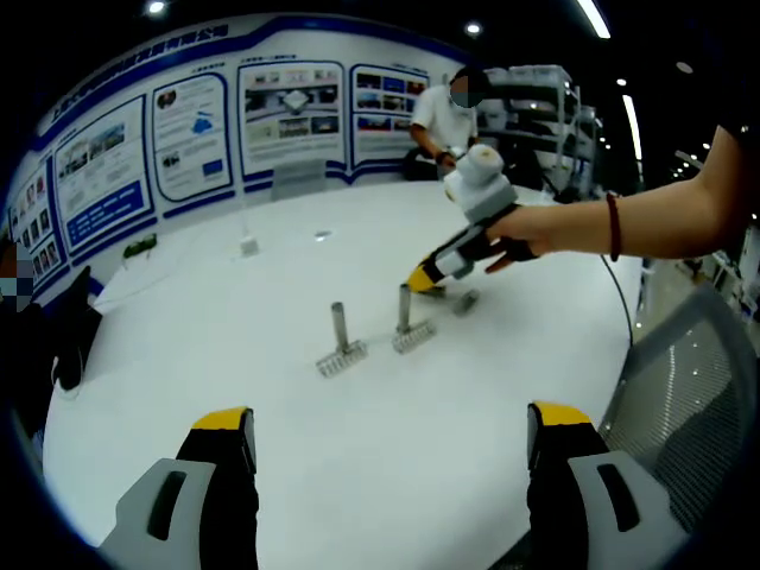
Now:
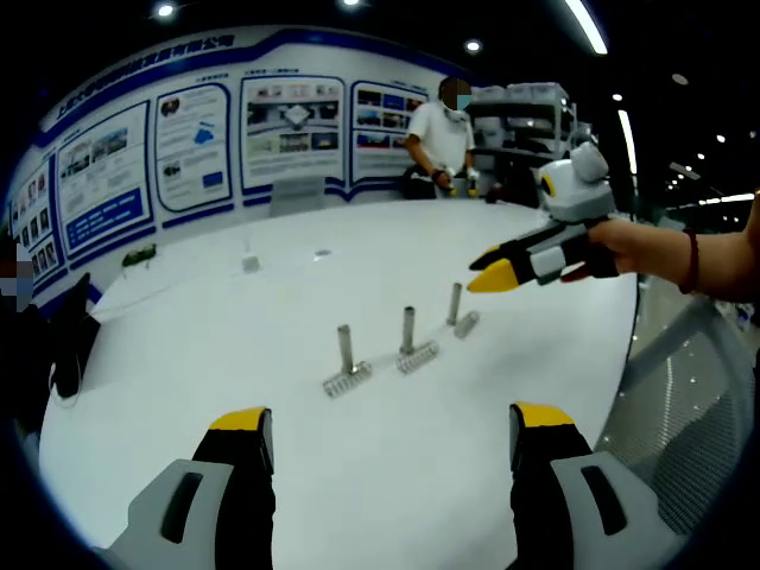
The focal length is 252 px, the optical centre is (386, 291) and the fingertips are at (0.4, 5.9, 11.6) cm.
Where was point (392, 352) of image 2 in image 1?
[388, 330]
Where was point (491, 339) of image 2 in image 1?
[489, 317]
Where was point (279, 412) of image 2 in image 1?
[273, 394]
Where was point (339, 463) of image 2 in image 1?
[331, 445]
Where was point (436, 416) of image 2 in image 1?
[432, 397]
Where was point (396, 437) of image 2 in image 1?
[390, 418]
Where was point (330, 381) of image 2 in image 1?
[324, 361]
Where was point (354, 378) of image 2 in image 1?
[348, 357]
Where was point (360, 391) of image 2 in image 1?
[355, 370]
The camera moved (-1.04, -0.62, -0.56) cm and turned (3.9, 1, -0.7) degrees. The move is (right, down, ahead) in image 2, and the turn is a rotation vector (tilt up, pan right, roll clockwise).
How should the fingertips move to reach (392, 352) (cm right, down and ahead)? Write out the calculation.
Same point in image 1: (388, 330)
Lens distortion: small
Corrected for the turn = (388, 330) rotated by (-3.9, -1, 0.7) degrees = (383, 348)
Shift in x = 383 - 392 = -9 px, too small to triangulate
Depth by eye ≈ 28.5 cm
Right of the camera = (x - centre x) * depth / focal length = (392 - 386) * 28.5 / 252 = 0.7 cm
Down from the camera = (y - centre y) * depth / focal length = (352 - 291) * 28.5 / 252 = 6.9 cm
Offset = (right, down, depth) - fingertips = (0.7, 6.9, 28.5) - (0.4, 5.9, 11.6) = (0.3, 1.0, 16.9) cm
Would the fingertips close on that exact spot? no
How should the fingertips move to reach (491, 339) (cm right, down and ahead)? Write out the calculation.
Same point in image 1: (489, 317)
Lens distortion: small
Corrected for the turn = (489, 317) rotated by (-3.9, -1, 0.7) degrees = (484, 335)
Shift in x = 484 - 491 = -7 px, too small to triangulate
Depth by eye ≈ 30.3 cm
Right of the camera ≈ 13.5 cm
Down from the camera ≈ 6.2 cm
Offset = (right, down, depth) - fingertips = (13.5, 6.2, 30.3) - (0.4, 5.9, 11.6) = (13.1, 0.3, 18.7) cm
Would the fingertips close on that exact spot? no
